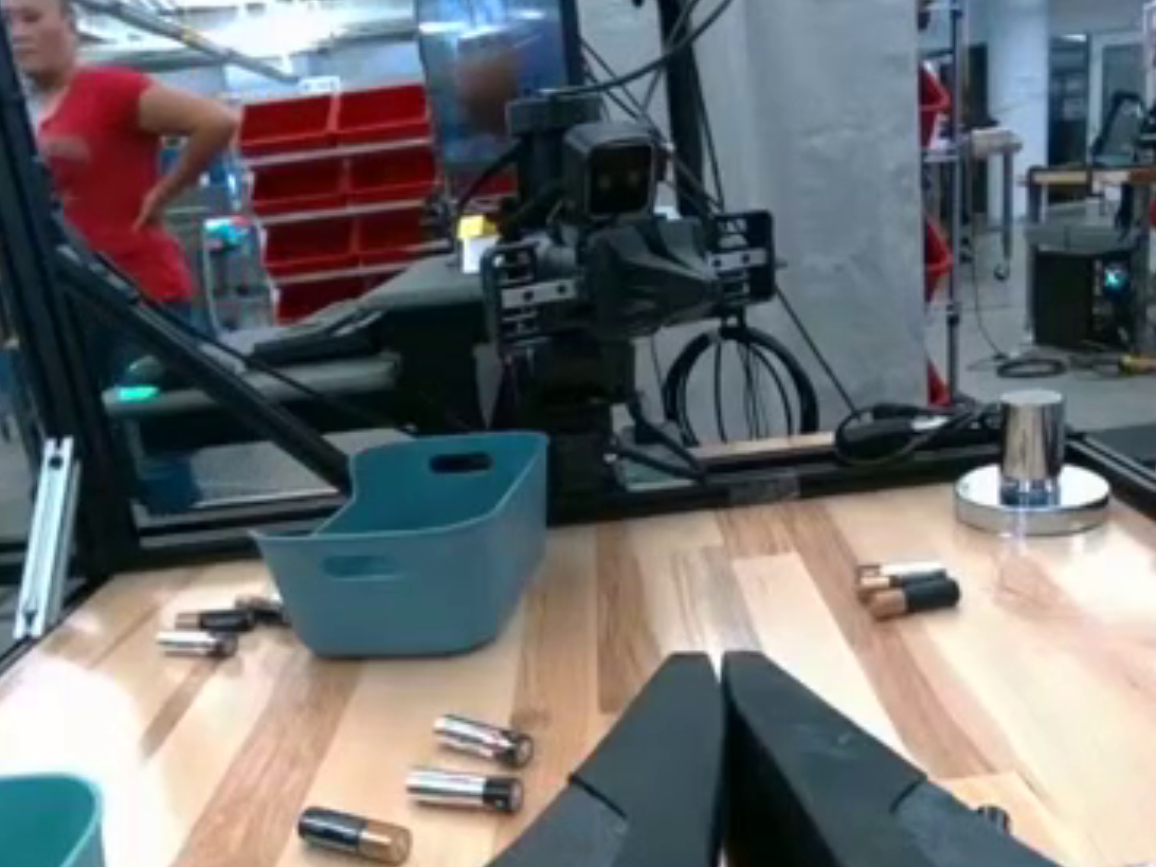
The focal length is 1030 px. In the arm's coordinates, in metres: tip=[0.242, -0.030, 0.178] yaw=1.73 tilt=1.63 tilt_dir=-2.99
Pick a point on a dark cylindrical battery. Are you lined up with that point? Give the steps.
Dark cylindrical battery: pixel (347, 833)
Where the gripper would land if lowered straight down: below the picture
Offset right in the picture ≈ -0.137 m
Offset up in the picture ≈ 0.255 m
Picture right, in the arm's axes = (cos(yaw), sin(yaw)) = (cos(1.73), sin(1.73)) = (-0.159, 0.987)
Picture up, in the arm's axes = (-sin(yaw), cos(yaw)) = (-0.987, -0.159)
Move = offset right × picture right + offset up × picture up = -0.137 × (-0.159, 0.987) + 0.255 × (-0.987, -0.159) = (-0.230, -0.176) m
Goal = tip + move = (0.242, -0.030) + (-0.230, -0.176) = (0.012, -0.206) m
Distance to move = √((-0.230)² + (-0.176)²) = 0.290 m
Lined up (within 0.02 m)? 0.290 ≥ 0.02, so no
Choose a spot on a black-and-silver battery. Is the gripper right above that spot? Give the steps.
Black-and-silver battery: pixel (452, 789)
Where the gripper would land if lowered straight down: below the picture
Offset right in the picture ≈ -0.099 m
Offset up in the picture ≈ 0.280 m
Picture right, in the arm's axes = (cos(yaw), sin(yaw)) = (cos(1.73), sin(1.73)) = (-0.159, 0.987)
Picture up, in the arm's axes = (-sin(yaw), cos(yaw)) = (-0.987, -0.159)
Move = offset right × picture right + offset up × picture up = -0.099 × (-0.159, 0.987) + 0.280 × (-0.987, -0.159) = (-0.261, -0.142) m
Goal = tip + move = (0.242, -0.030) + (-0.261, -0.142) = (-0.019, -0.172) m
Distance to move = √((-0.261)² + (-0.142)²) = 0.297 m
Lined up (within 0.02 m)? 0.297 ≥ 0.02, so no
